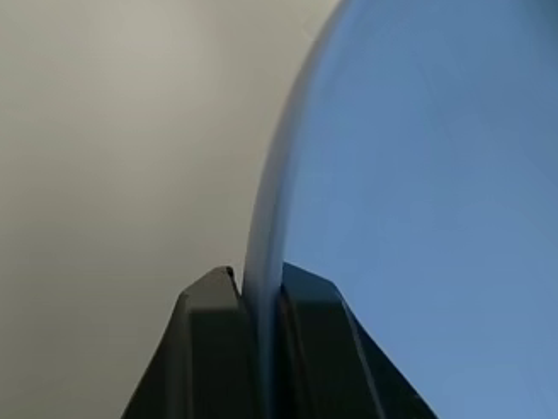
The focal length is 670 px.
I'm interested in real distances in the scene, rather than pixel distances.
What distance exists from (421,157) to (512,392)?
58mm

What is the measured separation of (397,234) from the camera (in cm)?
13.6

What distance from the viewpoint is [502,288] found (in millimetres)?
158

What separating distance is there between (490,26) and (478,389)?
0.078m

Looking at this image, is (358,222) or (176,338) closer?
(176,338)

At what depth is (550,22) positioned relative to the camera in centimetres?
16.5

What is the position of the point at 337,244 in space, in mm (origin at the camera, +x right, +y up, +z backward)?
(10, -6, -123)

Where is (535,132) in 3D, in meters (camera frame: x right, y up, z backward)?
(0.060, 0.018, -0.169)

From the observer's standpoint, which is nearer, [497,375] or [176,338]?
[176,338]

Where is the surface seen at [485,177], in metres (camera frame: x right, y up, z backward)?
(0.045, 0.007, -0.157)

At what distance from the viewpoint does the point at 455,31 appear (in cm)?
14.7

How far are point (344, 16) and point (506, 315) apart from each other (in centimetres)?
8.4

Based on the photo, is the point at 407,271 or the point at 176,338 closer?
the point at 176,338

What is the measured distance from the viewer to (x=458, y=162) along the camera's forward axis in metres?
0.151

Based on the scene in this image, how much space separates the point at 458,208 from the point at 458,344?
1.13 inches

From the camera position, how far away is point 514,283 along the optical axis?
16.1cm

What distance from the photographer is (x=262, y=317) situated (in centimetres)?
8.1

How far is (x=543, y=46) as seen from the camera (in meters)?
0.167

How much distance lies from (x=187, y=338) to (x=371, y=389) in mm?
20

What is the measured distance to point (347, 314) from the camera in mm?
79

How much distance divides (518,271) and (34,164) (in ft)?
0.459
